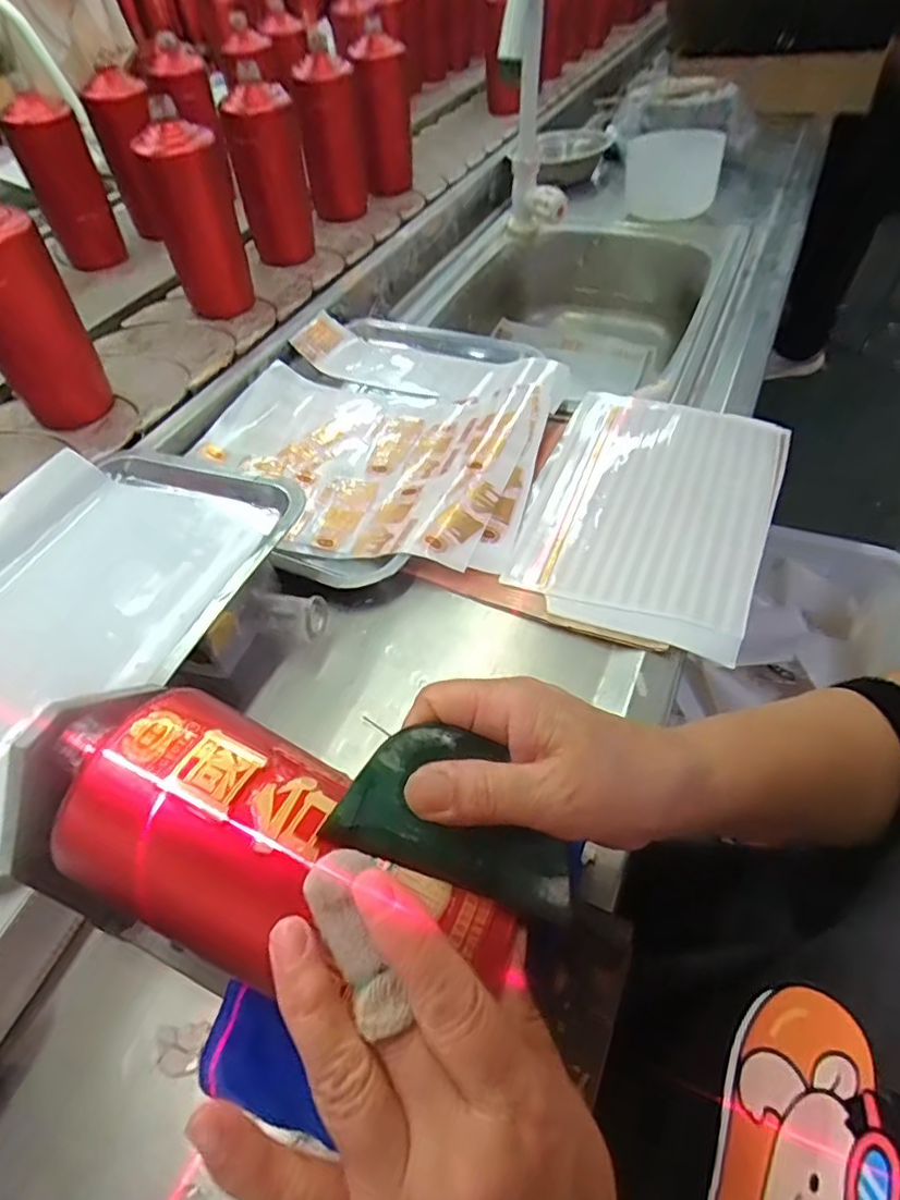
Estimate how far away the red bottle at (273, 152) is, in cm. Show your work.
Endpoints: (250, 60), (284, 267)
Physical span ≈ 25.3 cm
Span in pixels = sqrt((284 - 250)^2 + (267 - 60)^2) = 210 px
Focal length ≈ 630 px
Distance from the camera = focal length * physical span / span in pixels = 630 * 25.3 / 210 = 75.9 cm
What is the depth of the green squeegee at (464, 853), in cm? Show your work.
Endpoints: (326, 817), (571, 913)
Physical span ≈ 10.2 cm
Span in pixels = sqrt((571 - 326)^2 + (913 - 817)^2) = 263 px
Distance from the camera = focal length * physical span / span in pixels = 630 * 10.2 / 263 = 24.4 cm
